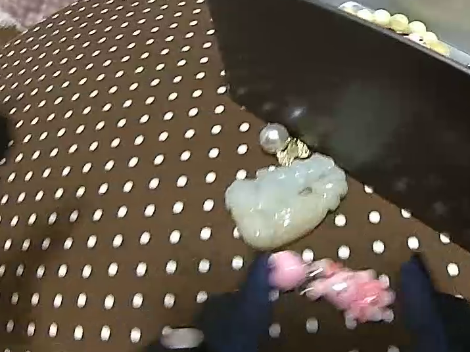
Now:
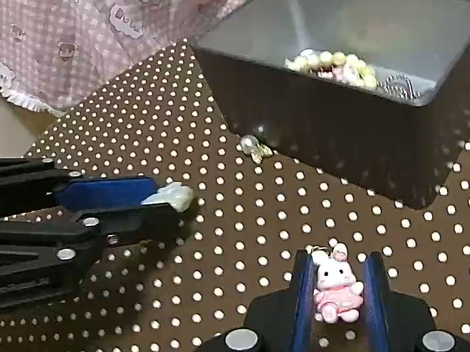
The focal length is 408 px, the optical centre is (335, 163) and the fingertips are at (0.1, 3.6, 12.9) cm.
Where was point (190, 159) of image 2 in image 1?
[171, 108]
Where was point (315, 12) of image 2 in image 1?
out of view
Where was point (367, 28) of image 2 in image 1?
out of view
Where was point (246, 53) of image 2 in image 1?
out of view
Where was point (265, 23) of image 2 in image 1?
out of view
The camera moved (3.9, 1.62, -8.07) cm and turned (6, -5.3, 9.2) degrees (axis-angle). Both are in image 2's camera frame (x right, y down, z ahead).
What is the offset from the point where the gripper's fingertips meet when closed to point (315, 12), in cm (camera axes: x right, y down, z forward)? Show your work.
In image 1: out of view, so can't triangulate
Estimated depth: about 26.5 cm
Right of the camera: about -1.4 cm
Down from the camera: about -10.3 cm
From the fingertips = (right, down, depth) - fingertips = (-1.4, -10.3, 26.5) - (0.1, 3.6, 12.9) = (-1.5, -13.9, 13.6) cm
Between the fingers? no
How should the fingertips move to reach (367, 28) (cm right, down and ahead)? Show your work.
In image 1: out of view, so can't triangulate
Estimated depth: about 25.2 cm
Right of the camera: about 2.0 cm
Down from the camera: about -8.7 cm
From the fingertips = (right, down, depth) - fingertips = (2.0, -8.7, 25.2) - (0.1, 3.6, 12.9) = (1.9, -12.3, 12.3) cm
Between the fingers? no
